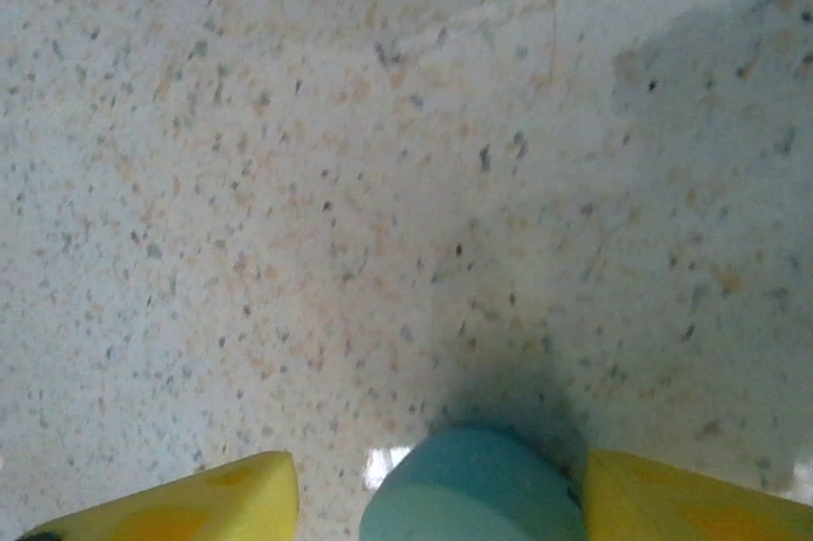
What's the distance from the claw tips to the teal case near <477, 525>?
0.010 m in a straight line.
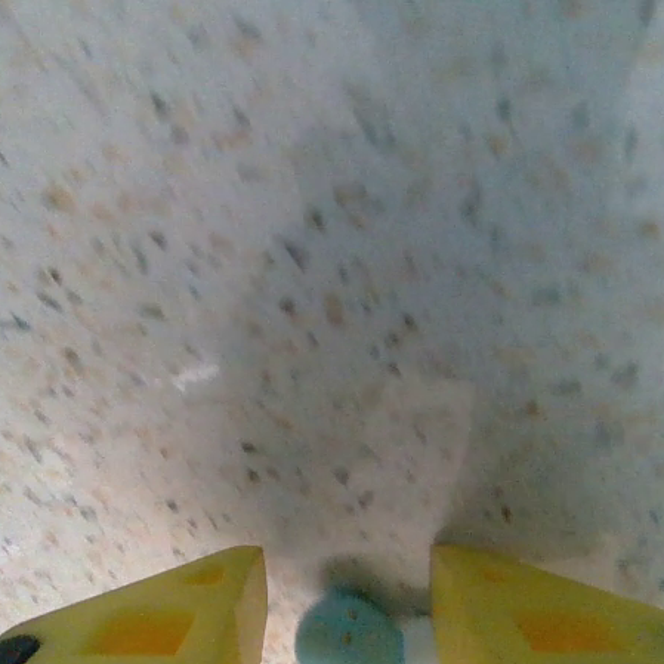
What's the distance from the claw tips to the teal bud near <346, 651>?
0.011 m in a straight line.
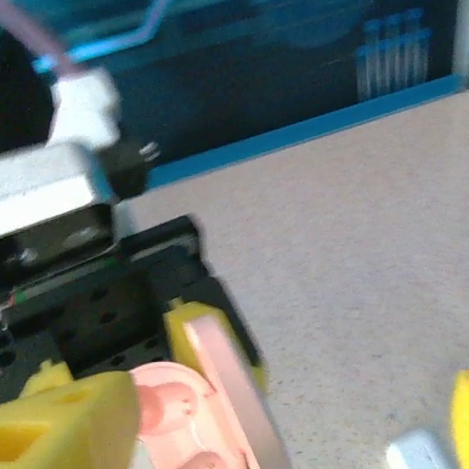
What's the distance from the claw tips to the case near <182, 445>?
0.078 m in a straight line.
